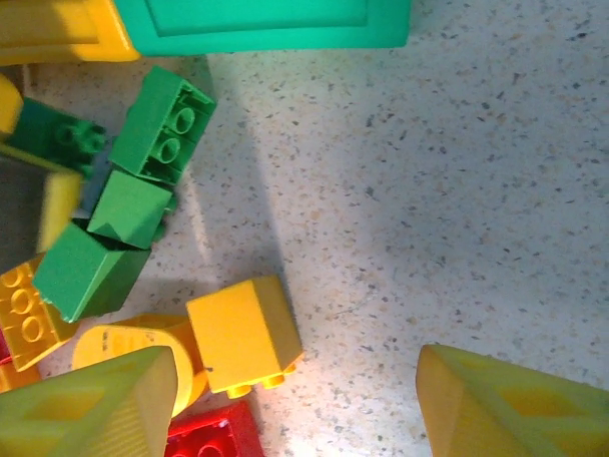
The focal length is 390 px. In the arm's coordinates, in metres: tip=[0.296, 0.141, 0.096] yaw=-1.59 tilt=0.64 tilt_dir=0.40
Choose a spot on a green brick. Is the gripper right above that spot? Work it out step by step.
Green brick: at (166, 120)
Where the gripper would land: (350, 319)
Offset right in the image ~ -0.079 m
Offset up in the image ~ 0.092 m
Image right, in the arm's axes = (cos(yaw), sin(yaw)) = (cos(-1.59), sin(-1.59)) = (-0.019, -1.000)
Image up, in the arm's axes = (-sin(yaw), cos(yaw)) = (1.000, -0.019)
Move = offset right * image right + offset up * image up = -0.079 * (-0.019, -1.000) + 0.092 * (1.000, -0.019) = (0.094, 0.077) m
New position = tip + move = (0.296, 0.141) + (0.094, 0.077) = (0.390, 0.218) m
Length of the move = sqrt(0.094**2 + 0.077**2) = 0.122 m
Lined up (within 0.02 m)? 0.122 >= 0.02, so no
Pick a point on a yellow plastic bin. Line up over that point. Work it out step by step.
Yellow plastic bin: at (24, 18)
Where the gripper would land: (350, 319)
Offset right in the image ~ -0.144 m
Offset up in the image ~ 0.143 m
Image right, in the arm's axes = (cos(yaw), sin(yaw)) = (cos(-1.59), sin(-1.59)) = (-0.019, -1.000)
Image up, in the arm's axes = (-sin(yaw), cos(yaw)) = (1.000, -0.019)
Move = offset right * image right + offset up * image up = -0.144 * (-0.019, -1.000) + 0.143 * (1.000, -0.019) = (0.146, 0.141) m
New position = tip + move = (0.296, 0.141) + (0.146, 0.141) = (0.442, 0.282) m
Length of the move = sqrt(0.146**2 + 0.141**2) = 0.203 m
Lined up already (within 0.02 m)? 0.203 >= 0.02, so no
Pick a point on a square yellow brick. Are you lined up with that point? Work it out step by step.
Square yellow brick: at (249, 344)
Where the gripper would land: (350, 319)
Offset right in the image ~ -0.035 m
Offset up in the image ~ -0.006 m
Image right, in the arm's axes = (cos(yaw), sin(yaw)) = (cos(-1.59), sin(-1.59)) = (-0.019, -1.000)
Image up, in the arm's axes = (-sin(yaw), cos(yaw)) = (1.000, -0.019)
Move = offset right * image right + offset up * image up = -0.035 * (-0.019, -1.000) + (-0.006) * (1.000, -0.019) = (-0.005, 0.035) m
New position = tip + move = (0.296, 0.141) + (-0.005, 0.035) = (0.291, 0.176) m
Length of the move = sqrt((-0.005)**2 + 0.035**2) = 0.035 m
Lined up (within 0.02 m)? 0.035 >= 0.02, so no
